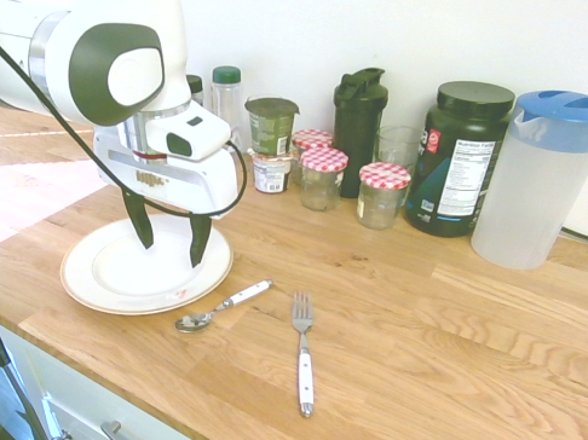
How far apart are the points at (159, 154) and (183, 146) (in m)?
0.051
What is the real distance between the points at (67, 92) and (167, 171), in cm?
17.3
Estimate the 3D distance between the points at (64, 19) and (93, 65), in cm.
4.8
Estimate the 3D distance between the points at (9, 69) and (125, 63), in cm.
10.5
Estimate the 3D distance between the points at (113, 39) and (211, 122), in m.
0.152
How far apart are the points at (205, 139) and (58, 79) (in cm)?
15.6
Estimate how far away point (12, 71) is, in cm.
41.6
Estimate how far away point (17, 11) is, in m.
0.416
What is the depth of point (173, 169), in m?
0.555
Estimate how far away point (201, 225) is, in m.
0.596
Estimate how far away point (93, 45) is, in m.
0.385
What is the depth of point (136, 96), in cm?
42.7
